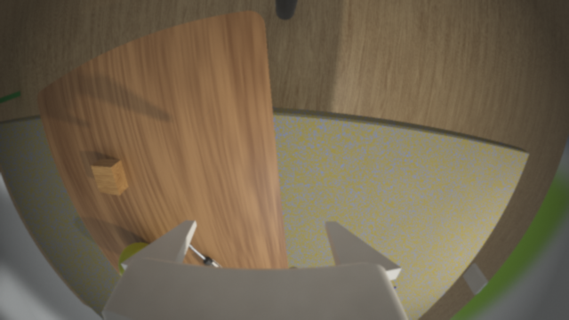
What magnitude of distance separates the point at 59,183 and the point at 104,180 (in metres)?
0.17

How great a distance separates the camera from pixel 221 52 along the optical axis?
0.16 m

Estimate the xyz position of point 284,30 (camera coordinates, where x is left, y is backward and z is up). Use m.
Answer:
(-0.002, -0.915, 0.626)

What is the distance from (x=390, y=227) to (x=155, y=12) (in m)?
1.34

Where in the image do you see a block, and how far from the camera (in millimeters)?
(109, 176), 185 millimeters

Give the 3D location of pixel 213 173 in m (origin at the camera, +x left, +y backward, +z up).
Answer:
(0.071, -0.207, -0.014)

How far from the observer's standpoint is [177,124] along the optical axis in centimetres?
18.4

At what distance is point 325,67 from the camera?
99.5cm

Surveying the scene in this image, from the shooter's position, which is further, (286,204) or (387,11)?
(387,11)

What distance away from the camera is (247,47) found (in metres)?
0.16

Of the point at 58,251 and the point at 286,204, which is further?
the point at 58,251

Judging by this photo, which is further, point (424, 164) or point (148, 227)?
point (148, 227)

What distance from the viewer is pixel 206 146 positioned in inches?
7.66

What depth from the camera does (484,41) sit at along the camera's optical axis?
85.6cm

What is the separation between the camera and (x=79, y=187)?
0.21m

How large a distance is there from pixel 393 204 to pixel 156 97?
0.926ft

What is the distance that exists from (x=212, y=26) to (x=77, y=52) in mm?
1620

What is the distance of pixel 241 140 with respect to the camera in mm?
193
